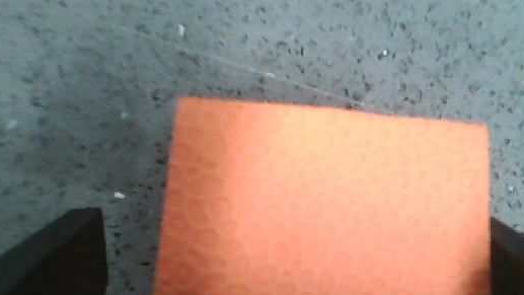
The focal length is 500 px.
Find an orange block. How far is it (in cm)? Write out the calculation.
Position in the image: (323, 256)
Opposite edges: (160, 243), (489, 243)
Size in pixels = 489 − 160 = 329 px
Physical size ≈ 5.9 cm
Depth = focal length × physical size ÷ size in pixels = 500 × 5.9 ÷ 329 = 9.0 cm
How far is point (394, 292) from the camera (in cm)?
8.7
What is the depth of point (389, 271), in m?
0.09
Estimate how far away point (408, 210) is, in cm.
9.1
